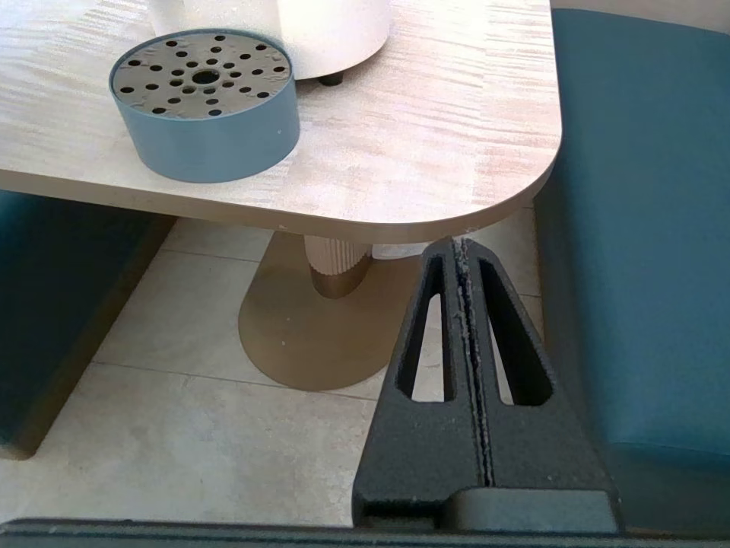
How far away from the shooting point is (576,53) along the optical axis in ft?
3.56

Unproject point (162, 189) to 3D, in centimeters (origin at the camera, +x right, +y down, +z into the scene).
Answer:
(-13.2, -5.5, 33.5)

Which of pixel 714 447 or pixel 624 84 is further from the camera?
pixel 624 84

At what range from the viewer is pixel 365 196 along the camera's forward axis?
0.33 meters

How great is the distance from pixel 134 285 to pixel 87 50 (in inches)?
31.54

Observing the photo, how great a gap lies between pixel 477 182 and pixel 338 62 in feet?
0.53

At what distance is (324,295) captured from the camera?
1163 millimetres

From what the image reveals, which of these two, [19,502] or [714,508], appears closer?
[714,508]

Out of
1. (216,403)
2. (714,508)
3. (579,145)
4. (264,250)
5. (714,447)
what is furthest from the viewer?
(264,250)

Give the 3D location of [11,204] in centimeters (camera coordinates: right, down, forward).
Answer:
(-54.1, -10.7, 79.8)

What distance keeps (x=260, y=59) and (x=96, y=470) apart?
878 millimetres

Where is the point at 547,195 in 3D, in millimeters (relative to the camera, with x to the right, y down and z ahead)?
(375, -160, 970)

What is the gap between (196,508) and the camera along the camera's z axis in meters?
0.89

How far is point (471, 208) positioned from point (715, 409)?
0.45m

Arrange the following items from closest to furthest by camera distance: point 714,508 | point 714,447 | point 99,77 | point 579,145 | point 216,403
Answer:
point 99,77 < point 714,447 < point 714,508 < point 579,145 < point 216,403

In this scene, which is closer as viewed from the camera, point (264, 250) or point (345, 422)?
point (345, 422)

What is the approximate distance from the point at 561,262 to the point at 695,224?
215 mm

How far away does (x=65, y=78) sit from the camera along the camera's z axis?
435 mm

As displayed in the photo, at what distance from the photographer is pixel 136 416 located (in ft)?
3.27

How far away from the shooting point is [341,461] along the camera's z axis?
0.93 meters

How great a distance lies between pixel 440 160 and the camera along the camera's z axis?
1.178 feet

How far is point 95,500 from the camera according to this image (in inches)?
35.68

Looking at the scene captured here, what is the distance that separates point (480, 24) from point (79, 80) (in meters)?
0.38
